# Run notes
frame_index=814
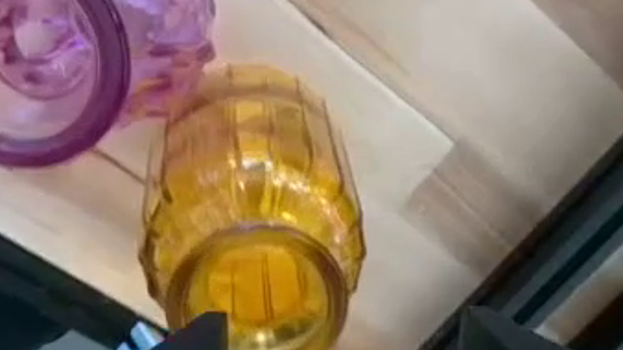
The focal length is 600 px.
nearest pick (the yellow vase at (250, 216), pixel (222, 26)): The yellow vase at (250, 216).
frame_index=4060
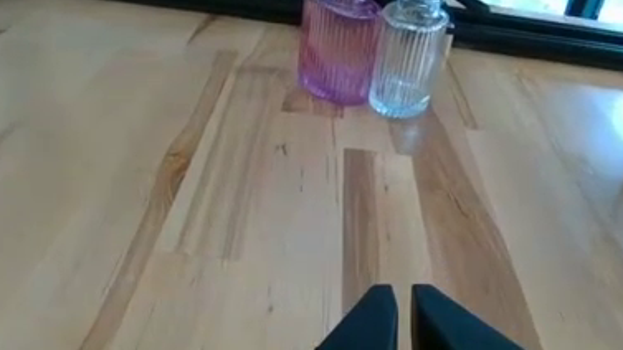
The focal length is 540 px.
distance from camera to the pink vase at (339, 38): 381 millimetres.
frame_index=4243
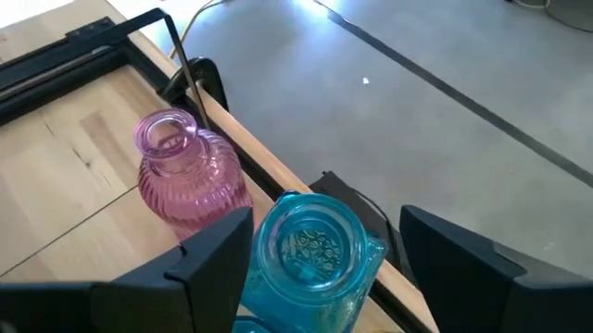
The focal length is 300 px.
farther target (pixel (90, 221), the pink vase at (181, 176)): Pixel (90, 221).
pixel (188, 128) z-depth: 154 millimetres.
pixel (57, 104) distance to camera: 370 millimetres.
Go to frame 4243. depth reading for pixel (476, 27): 1862 millimetres.
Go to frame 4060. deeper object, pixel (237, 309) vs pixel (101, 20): Pixel (101, 20).
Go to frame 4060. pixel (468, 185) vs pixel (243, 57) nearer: Pixel (468, 185).
